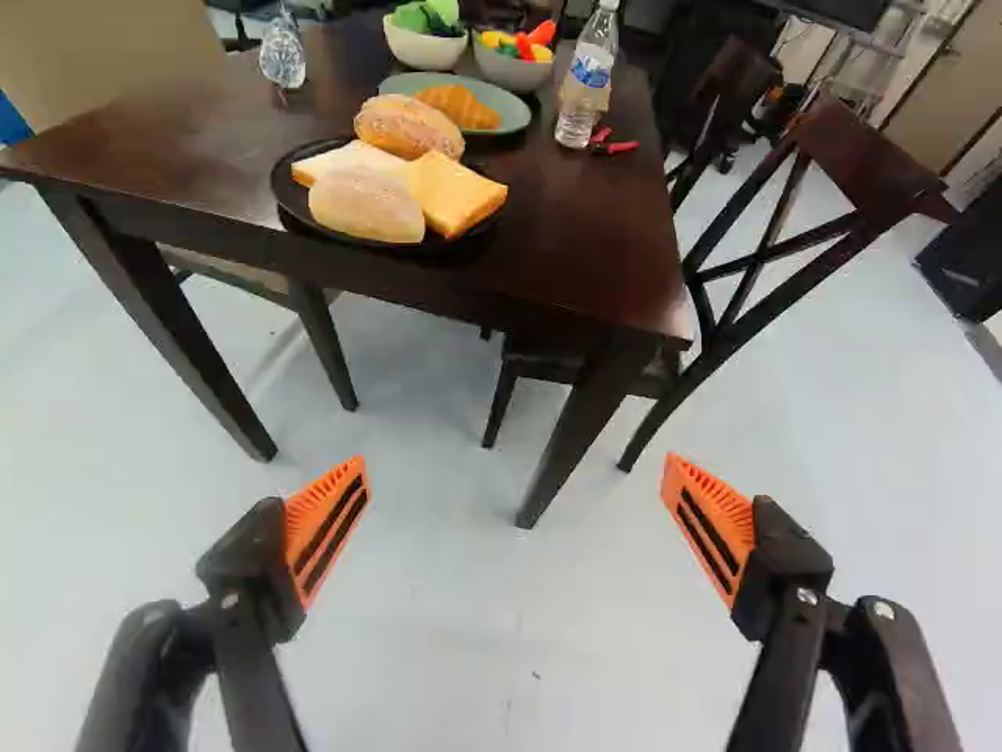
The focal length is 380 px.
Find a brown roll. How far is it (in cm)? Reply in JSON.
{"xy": [410, 127], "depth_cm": 44.7}
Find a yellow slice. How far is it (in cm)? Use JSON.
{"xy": [457, 190], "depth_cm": 41.5}
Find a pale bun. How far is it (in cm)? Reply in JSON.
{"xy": [370, 202], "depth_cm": 34.4}
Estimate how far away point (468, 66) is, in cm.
80.0
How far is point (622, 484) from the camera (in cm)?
105.3
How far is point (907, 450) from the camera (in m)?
1.349
